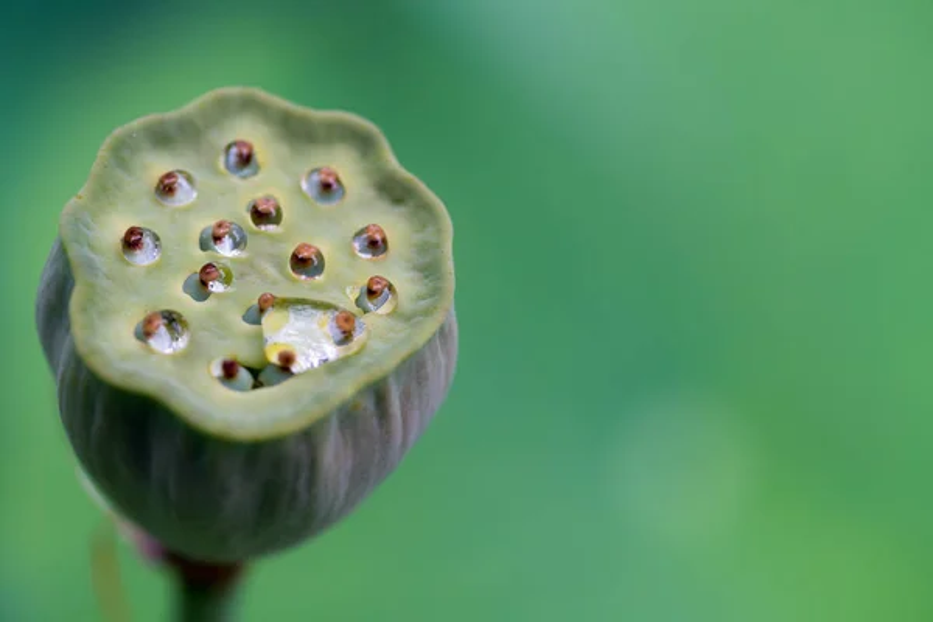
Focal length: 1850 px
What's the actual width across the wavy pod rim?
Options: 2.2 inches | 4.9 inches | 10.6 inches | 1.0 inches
2.2 inches
